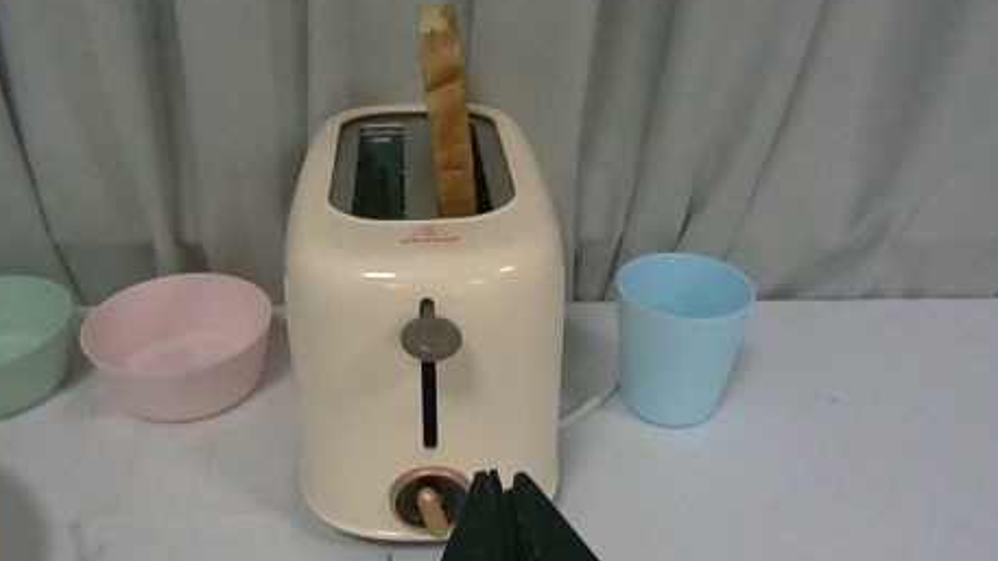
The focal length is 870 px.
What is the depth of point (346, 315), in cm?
36.8
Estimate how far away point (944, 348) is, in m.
0.575
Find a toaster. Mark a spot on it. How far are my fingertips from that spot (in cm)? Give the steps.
Where the fingertips would meet: at (464, 489), depth ≈ 10.0 cm
Toaster: at (426, 317), depth ≈ 35.3 cm
Ahead = object depth - fingertip depth = 35.3 - 10.0 = 25.3 cm
Right of the fingertips ≈ 0.4 cm
Down from the fingertips ≈ -1.3 cm
Total distance = √(ahead² + right² + down²) = √(25.3² + 0.4² + (-1.3)²) = 25.3 cm
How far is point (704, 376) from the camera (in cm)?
49.0
